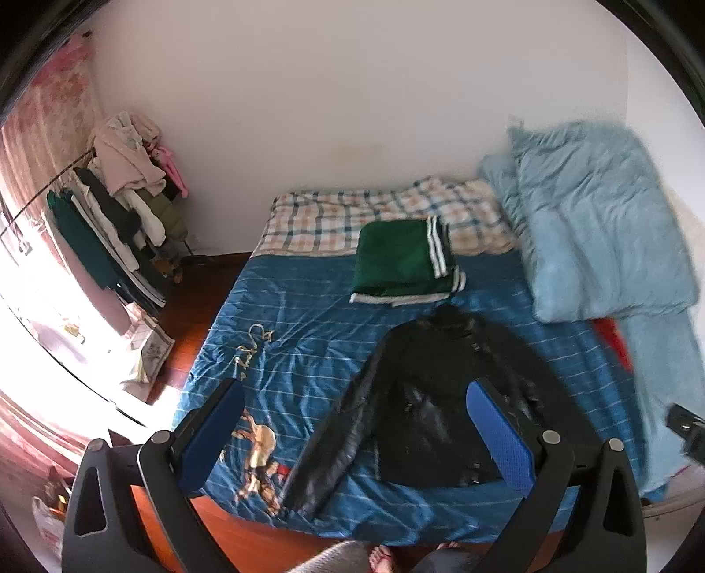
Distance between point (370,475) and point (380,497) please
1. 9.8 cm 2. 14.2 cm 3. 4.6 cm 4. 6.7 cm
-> 4
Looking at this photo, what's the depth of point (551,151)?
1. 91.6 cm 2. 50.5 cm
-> 1
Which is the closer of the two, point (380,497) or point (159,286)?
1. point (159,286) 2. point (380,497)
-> 2
